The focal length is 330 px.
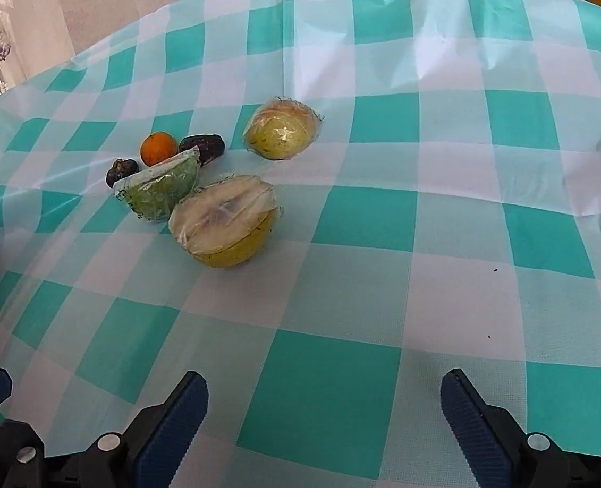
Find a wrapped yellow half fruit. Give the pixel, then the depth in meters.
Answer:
(225,225), 0.167 meters

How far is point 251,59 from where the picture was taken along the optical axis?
0.991 ft

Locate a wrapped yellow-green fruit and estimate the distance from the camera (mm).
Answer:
(281,128), 254 mm

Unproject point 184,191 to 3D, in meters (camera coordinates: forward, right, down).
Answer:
(0.217, -0.080, -0.038)

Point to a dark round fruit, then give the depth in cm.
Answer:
[121,170], 29.1 cm

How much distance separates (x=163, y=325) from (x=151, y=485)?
0.111 meters

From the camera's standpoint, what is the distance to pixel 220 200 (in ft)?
0.598

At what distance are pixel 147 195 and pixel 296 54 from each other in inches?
7.70

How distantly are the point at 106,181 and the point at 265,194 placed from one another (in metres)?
0.224

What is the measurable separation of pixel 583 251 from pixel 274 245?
0.192 meters

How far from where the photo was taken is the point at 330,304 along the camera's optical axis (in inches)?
6.07

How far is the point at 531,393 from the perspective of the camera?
10.1cm

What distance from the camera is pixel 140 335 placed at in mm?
160

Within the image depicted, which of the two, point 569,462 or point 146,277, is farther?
point 146,277

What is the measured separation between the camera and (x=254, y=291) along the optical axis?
0.169 meters

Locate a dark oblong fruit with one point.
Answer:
(202,146)

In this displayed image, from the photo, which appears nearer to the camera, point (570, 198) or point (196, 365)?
point (196, 365)

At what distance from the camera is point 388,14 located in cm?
24.7

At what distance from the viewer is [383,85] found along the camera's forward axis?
26.6 cm

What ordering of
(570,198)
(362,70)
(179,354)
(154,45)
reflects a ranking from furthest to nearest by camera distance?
(154,45), (362,70), (570,198), (179,354)

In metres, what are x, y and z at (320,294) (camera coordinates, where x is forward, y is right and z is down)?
(0.159, 0.010, 0.025)
